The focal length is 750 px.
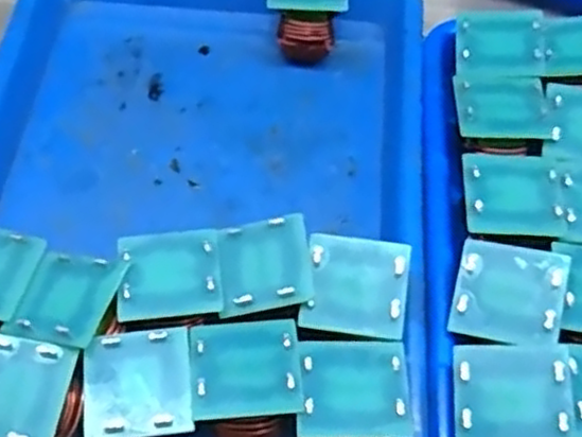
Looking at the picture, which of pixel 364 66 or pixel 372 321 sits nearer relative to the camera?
pixel 372 321

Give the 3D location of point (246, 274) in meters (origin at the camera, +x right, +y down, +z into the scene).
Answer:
(-0.021, 0.026, 0.348)

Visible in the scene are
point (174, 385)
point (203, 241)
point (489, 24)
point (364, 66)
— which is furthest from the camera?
point (364, 66)

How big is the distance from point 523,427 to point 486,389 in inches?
0.82

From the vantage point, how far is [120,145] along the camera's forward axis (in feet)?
1.447

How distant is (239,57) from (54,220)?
16.1 cm

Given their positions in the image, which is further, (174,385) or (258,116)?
(258,116)

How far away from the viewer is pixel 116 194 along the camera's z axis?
42.4 centimetres

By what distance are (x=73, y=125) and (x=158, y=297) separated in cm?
16.1

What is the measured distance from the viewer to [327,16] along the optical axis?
45.6 centimetres

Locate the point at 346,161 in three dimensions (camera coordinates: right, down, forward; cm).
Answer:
(3.2, -3.3, 44.2)

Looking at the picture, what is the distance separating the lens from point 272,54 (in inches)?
19.22

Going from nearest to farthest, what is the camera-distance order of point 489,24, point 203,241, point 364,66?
point 203,241 < point 489,24 < point 364,66

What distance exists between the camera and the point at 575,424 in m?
0.306

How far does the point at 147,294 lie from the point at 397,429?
0.125 m

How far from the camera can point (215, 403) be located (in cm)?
31.0

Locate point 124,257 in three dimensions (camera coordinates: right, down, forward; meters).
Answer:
(-0.077, 0.018, 0.347)

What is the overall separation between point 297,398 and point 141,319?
0.079 m

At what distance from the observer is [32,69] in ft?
1.524

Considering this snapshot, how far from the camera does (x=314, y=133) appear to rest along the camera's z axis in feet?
1.483

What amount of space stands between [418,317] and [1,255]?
0.652 ft

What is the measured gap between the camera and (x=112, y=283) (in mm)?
338

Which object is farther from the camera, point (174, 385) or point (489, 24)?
point (489, 24)
